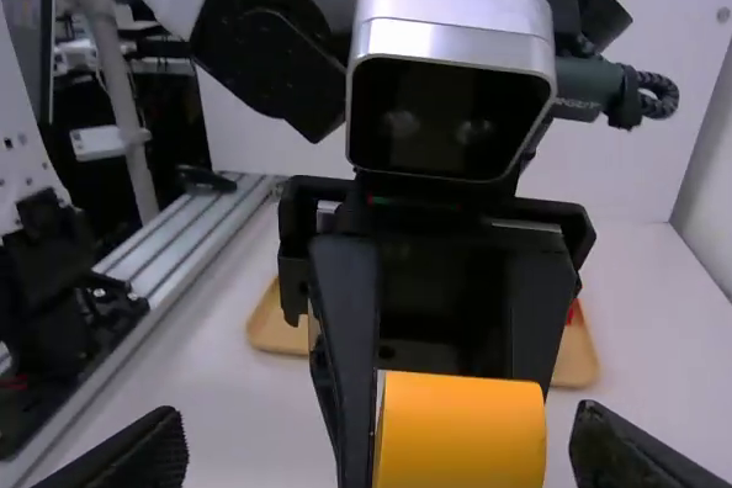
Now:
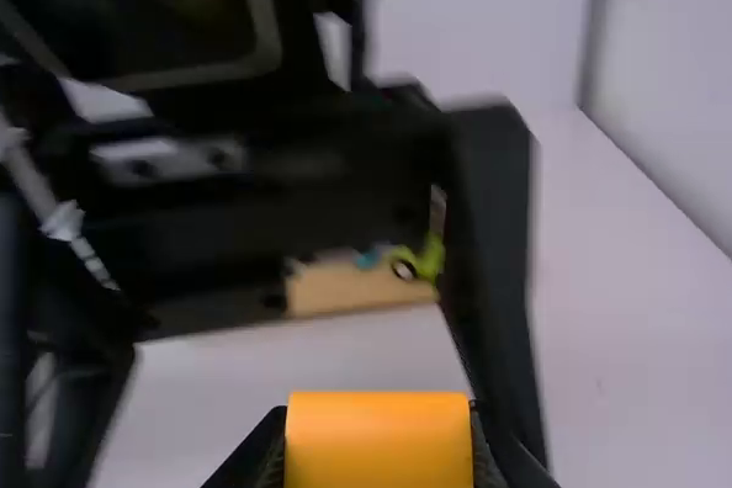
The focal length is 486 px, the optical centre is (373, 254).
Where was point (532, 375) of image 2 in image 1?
moved
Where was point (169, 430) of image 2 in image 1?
[220, 436]
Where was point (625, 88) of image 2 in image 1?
[723, 214]
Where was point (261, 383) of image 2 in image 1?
[314, 415]
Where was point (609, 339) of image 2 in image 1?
hidden
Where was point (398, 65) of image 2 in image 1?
hidden
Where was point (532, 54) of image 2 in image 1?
[633, 163]
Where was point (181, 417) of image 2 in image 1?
[234, 426]
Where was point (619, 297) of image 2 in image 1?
[686, 423]
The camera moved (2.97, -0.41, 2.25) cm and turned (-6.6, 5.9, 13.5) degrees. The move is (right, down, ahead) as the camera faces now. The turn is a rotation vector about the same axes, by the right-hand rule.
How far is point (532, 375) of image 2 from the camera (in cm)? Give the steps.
In image 1: it moved, so can't triangulate
Depth by eye ≈ 9.6 cm
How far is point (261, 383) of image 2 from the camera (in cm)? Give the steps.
In image 1: (314, 415)
Lens distortion: small
Without the rotation = (314, 415) rotated by (6.6, -5.9, -13.5) degrees = (298, 372)
Disparity in x = 298 - 261 = 37 px
Pixels from centre = 298 - 373 = -75 px
Depth = (focal length * move right - pixels from centre * move ahead) / disparity = (486 * 2.97 - (-75) * 2.25) / 37 = (1443.42 - (-168.75)) / 37 = 1612.17 / 37 = 43.6 cm
